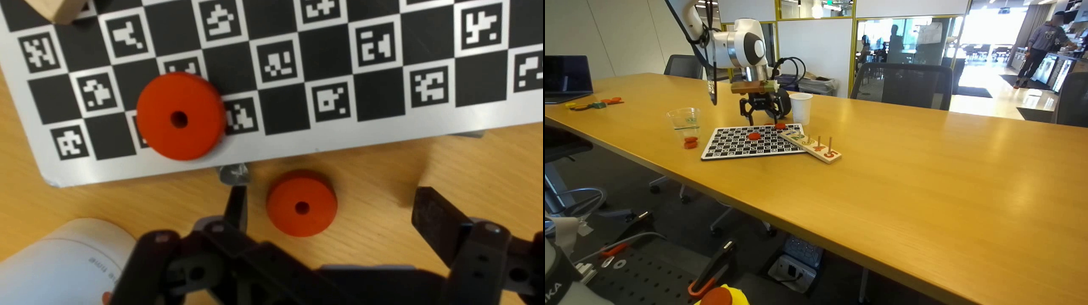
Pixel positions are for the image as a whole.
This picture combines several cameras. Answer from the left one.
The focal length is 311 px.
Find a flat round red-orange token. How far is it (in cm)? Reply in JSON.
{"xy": [293, 207], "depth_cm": 16.0}
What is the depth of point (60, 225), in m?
0.182
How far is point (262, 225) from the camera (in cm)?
17.6
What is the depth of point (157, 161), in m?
0.143
